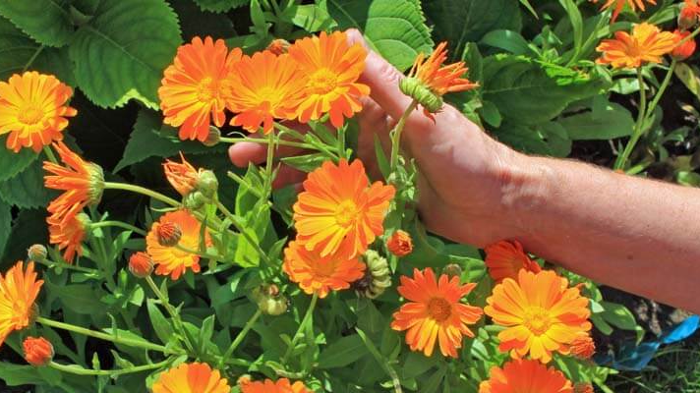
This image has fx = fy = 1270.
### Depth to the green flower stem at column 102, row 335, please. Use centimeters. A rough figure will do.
~73 centimetres

